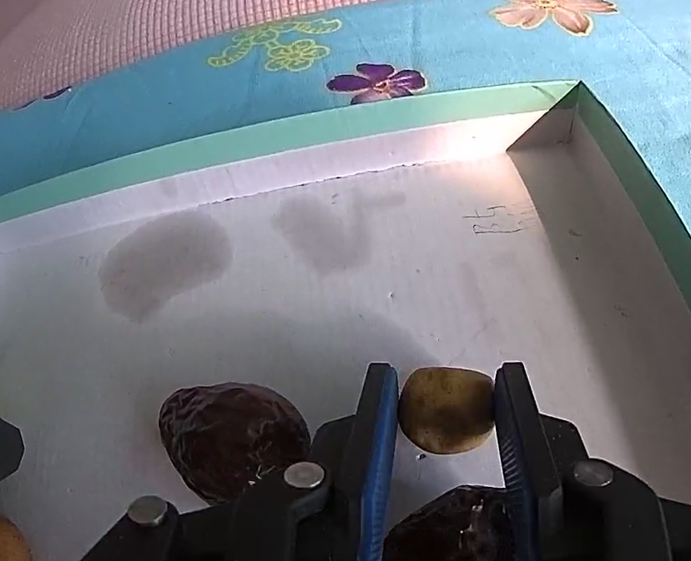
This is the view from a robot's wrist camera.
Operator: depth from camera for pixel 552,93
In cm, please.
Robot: 17.7 cm.
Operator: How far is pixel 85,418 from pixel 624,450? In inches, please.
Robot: 6.9 in.
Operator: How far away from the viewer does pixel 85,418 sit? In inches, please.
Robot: 6.4 in.
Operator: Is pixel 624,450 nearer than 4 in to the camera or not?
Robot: No.
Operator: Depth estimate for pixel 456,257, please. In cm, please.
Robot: 17.3 cm.
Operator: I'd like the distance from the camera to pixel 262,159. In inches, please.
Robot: 7.8 in.
